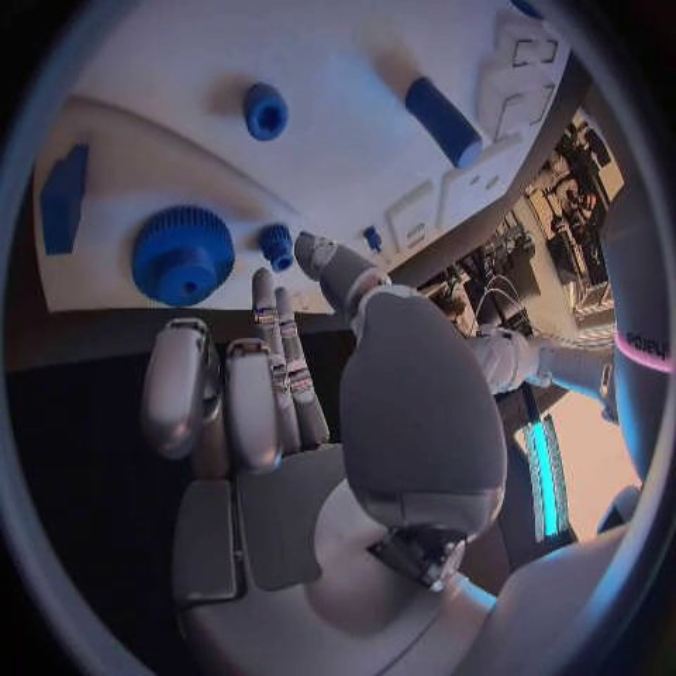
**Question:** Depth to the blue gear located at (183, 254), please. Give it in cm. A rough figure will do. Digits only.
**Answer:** 8

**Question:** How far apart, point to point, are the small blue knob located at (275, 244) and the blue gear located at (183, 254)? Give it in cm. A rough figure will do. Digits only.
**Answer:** 6

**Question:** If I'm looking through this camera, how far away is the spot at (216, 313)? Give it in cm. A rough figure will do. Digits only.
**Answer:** 18

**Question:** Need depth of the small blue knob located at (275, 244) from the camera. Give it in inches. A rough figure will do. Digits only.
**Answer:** 5

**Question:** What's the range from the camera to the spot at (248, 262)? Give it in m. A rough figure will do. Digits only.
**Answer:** 0.14

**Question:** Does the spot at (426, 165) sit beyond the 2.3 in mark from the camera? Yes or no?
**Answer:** Yes.

